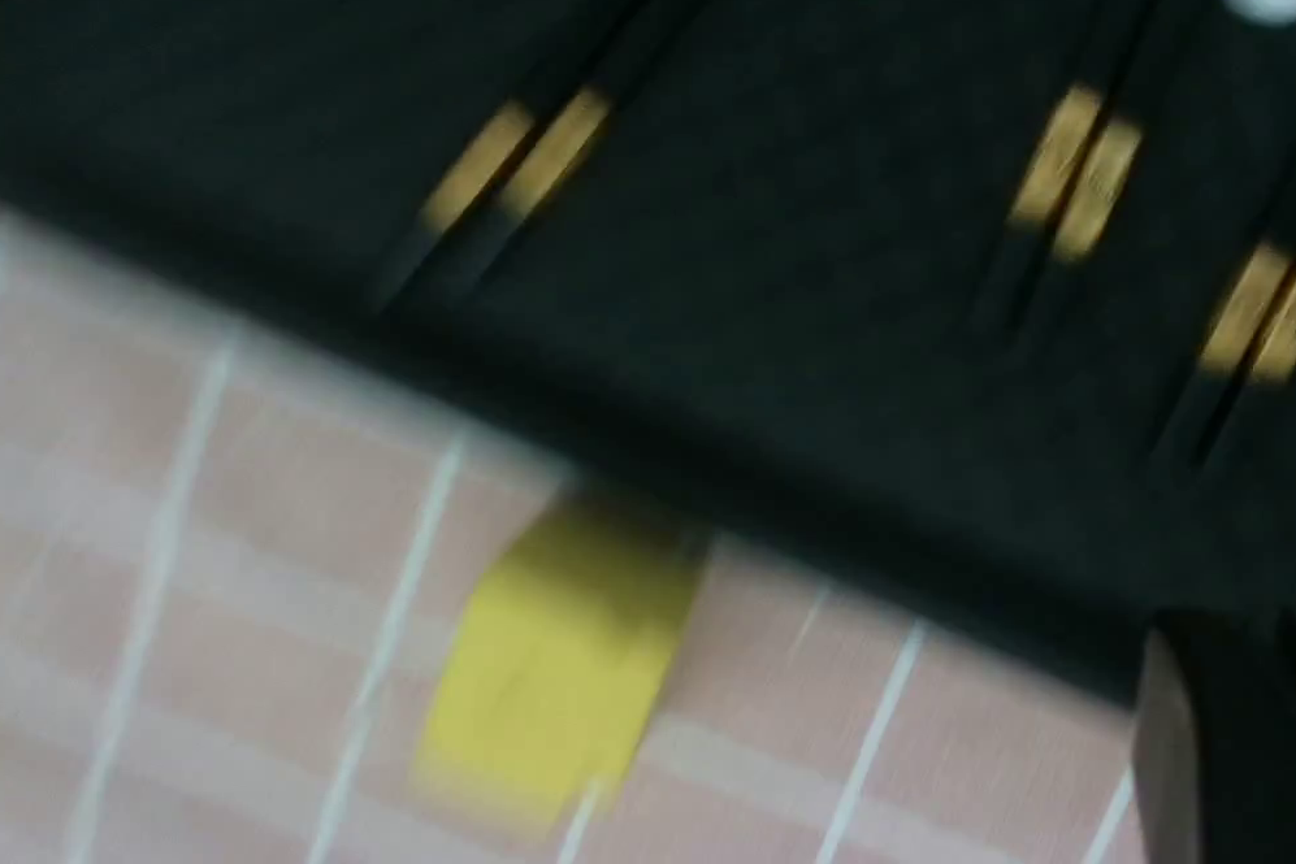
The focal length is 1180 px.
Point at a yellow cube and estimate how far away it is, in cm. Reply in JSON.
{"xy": [560, 658], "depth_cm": 19.6}
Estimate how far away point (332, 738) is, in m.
0.24
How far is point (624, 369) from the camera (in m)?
0.22
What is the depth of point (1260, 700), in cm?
9.6
